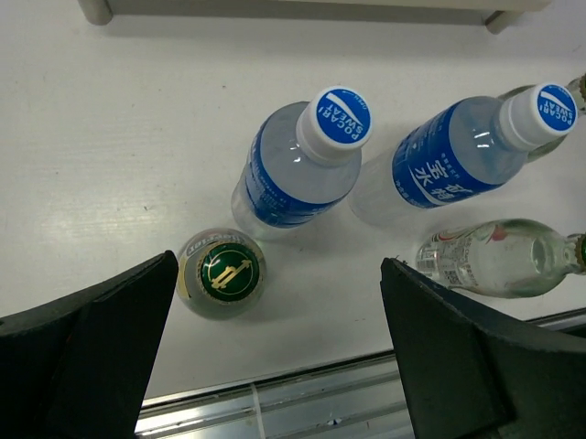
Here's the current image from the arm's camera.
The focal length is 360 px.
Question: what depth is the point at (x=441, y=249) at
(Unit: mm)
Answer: About 333 mm

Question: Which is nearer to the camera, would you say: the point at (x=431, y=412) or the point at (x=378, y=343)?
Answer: The point at (x=431, y=412)

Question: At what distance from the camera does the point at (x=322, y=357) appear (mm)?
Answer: About 340 mm

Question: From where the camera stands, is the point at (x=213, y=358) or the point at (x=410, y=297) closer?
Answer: The point at (x=410, y=297)

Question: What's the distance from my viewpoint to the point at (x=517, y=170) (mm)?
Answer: About 220 mm

